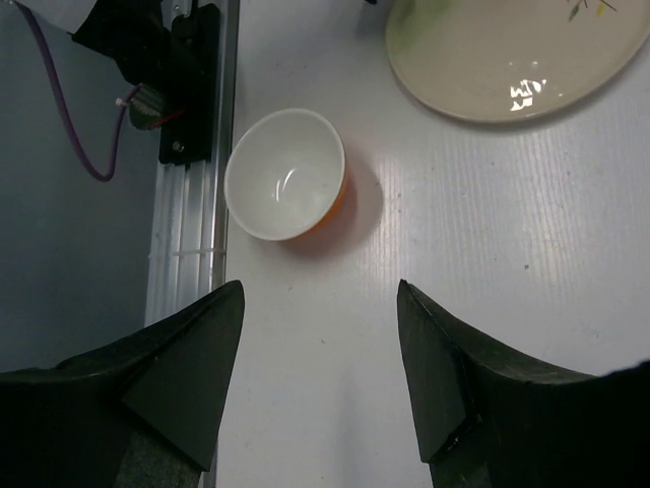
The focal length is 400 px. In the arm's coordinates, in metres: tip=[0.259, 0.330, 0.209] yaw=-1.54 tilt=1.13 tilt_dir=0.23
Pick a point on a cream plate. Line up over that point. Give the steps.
Cream plate: at (479, 60)
Where the gripper would land: (421, 313)
Gap right in the image: about 0.061 m
Gap up in the image: about 0.216 m
Image right, in the arm's axes = (cos(yaw), sin(yaw)) = (cos(-1.54), sin(-1.54)) = (0.031, -1.000)
Image up, in the arm's axes = (-sin(yaw), cos(yaw)) = (1.000, 0.031)
Move = gap right * image right + gap up * image up = 0.061 * (0.031, -1.000) + 0.216 * (1.000, 0.031) = (0.218, -0.054) m
New position = tip + move = (0.259, 0.330) + (0.218, -0.054) = (0.477, 0.276) m
Length of the move = sqrt(0.218^2 + (-0.054)^2) = 0.225 m
Already lined up (within 0.02 m)? 0.225 >= 0.02, so no
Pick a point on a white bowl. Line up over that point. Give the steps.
White bowl: at (285, 172)
Where the gripper would land: (421, 313)
Gap right in the image: about -0.120 m
Gap up in the image: about 0.133 m
Image right, in the arm's axes = (cos(yaw), sin(yaw)) = (cos(-1.54), sin(-1.54)) = (0.031, -1.000)
Image up, in the arm's axes = (-sin(yaw), cos(yaw)) = (1.000, 0.031)
Move = gap right * image right + gap up * image up = -0.120 * (0.031, -1.000) + 0.133 * (1.000, 0.031) = (0.129, 0.124) m
New position = tip + move = (0.259, 0.330) + (0.129, 0.124) = (0.388, 0.454) m
Length of the move = sqrt(0.129^2 + 0.124^2) = 0.179 m
Already lined up (within 0.02 m)? 0.179 >= 0.02, so no
